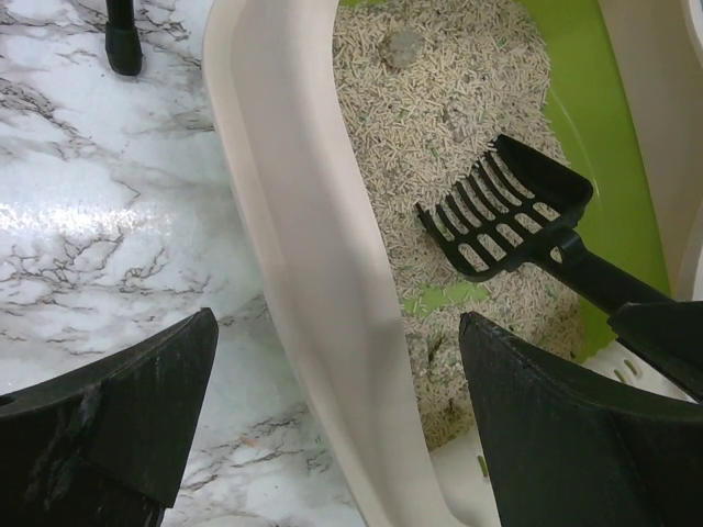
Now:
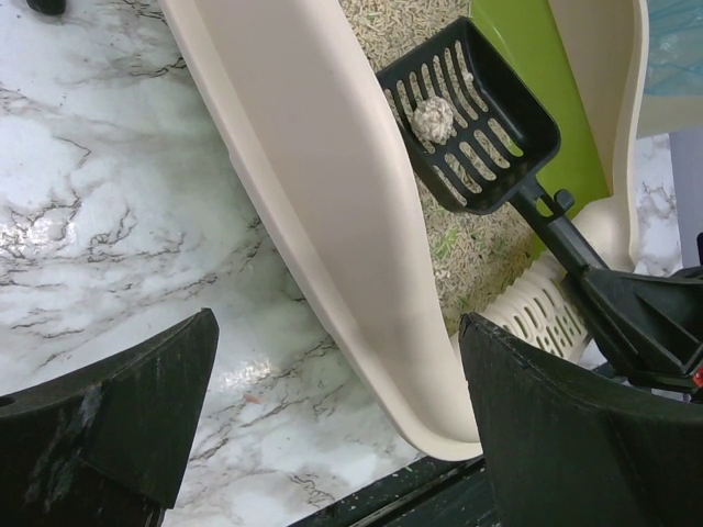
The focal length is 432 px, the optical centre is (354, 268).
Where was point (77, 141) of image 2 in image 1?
[130, 184]
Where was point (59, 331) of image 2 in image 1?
[84, 349]
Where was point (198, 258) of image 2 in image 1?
[218, 300]
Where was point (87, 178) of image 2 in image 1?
[132, 217]
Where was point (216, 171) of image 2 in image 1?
hidden
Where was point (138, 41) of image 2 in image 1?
[200, 98]
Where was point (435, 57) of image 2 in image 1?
moved
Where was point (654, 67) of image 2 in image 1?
out of view
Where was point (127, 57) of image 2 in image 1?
[187, 112]
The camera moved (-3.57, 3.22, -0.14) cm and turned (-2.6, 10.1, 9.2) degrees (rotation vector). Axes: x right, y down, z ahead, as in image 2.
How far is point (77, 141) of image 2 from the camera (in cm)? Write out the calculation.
Match in image 1: (130, 184)
Lens distortion: small
With the camera's turn undone = (130, 184) rotated by (2.6, -10.1, -9.2) degrees = (6, 200)
Disparity in x = 6 - 77 = -71 px
Pixels from centre = 6 - 354 = -348 px
Depth = (focal length * move right - pixels from centre * move ahead) / disparity = (432 * (-3.57) - (-348) * (-0.14)) / (-71) = (-1542.24 - 48.72) / (-71) = -1590.96 / (-71) = 22.4 cm
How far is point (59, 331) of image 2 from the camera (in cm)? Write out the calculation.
Match in image 1: (84, 349)
Lens distortion: small
With the camera's turn undone = (84, 349) rotated by (2.6, -10.1, -9.2) degrees = (-14, 393)
Disparity in x = -14 - 59 = -73 px
Pixels from centre = -14 - 354 = -368 px
Depth = (focal length * move right - pixels from centre * move ahead) / disparity = (432 * (-3.57) - (-368) * (-0.14)) / (-73) = (-1542.24 - 51.52) / (-73) = -1593.76 / (-73) = 21.8 cm
